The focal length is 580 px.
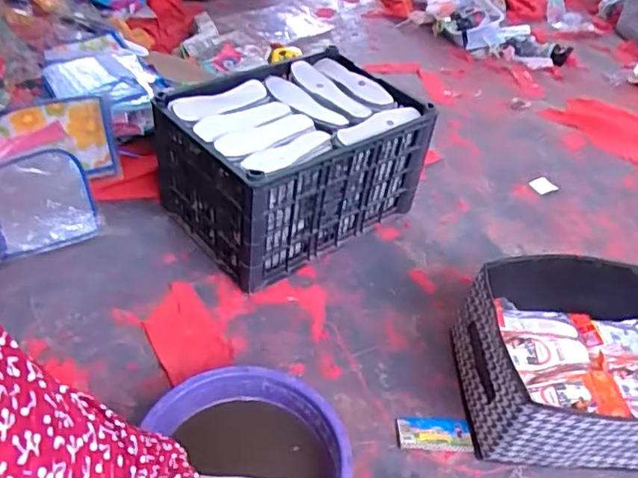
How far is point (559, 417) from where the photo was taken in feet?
2.649

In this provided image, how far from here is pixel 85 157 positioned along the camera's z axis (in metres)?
1.378

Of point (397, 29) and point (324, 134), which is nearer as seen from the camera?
point (324, 134)

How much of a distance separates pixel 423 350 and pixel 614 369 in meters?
0.339

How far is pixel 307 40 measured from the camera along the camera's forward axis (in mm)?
2289

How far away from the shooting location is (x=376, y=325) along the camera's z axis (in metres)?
1.140

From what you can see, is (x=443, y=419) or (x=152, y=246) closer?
(x=443, y=419)

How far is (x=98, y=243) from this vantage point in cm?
125.7

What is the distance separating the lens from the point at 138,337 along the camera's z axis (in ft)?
3.523

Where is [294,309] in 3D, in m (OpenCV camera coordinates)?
(-0.048, 0.139, 1.136)

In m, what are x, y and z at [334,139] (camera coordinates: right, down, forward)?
(0.030, -0.195, 1.130)

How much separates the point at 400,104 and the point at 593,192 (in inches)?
24.60

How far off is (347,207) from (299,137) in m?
0.193

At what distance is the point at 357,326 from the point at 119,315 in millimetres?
458

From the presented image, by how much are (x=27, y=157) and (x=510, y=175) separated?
48.26 inches

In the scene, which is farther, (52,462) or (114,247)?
(114,247)

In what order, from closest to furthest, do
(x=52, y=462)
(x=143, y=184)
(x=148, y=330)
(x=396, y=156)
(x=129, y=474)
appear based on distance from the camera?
(x=52, y=462)
(x=129, y=474)
(x=148, y=330)
(x=396, y=156)
(x=143, y=184)

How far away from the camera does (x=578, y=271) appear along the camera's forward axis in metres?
1.077

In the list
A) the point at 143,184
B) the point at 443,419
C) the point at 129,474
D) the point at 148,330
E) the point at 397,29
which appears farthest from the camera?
the point at 397,29

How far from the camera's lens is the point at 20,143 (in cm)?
139.4

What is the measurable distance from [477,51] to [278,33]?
76.7cm

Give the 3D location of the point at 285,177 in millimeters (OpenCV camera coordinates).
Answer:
(-61, -111, 1037)

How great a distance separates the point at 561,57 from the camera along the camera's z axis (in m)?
2.171
